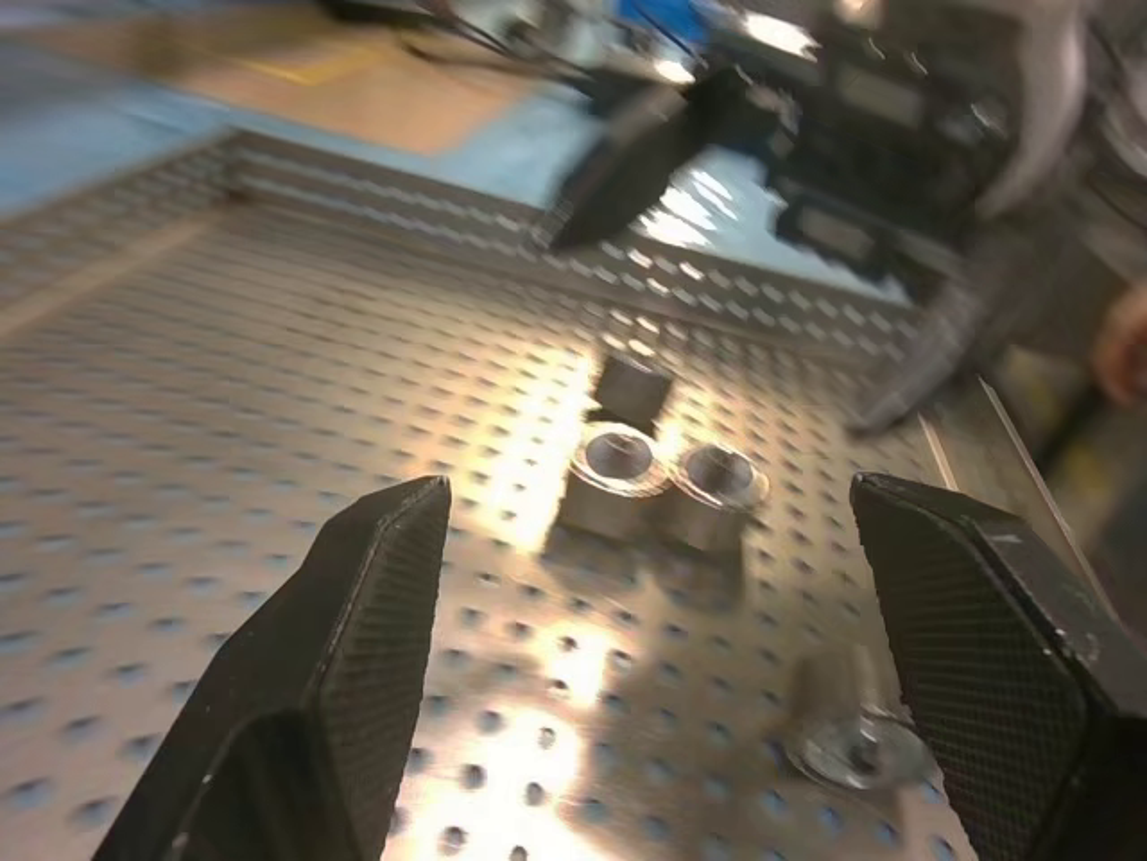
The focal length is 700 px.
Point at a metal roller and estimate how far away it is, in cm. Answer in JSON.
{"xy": [615, 479], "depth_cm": 24.3}
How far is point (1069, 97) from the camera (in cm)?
15.0
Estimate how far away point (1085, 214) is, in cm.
15.6
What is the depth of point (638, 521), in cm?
24.7
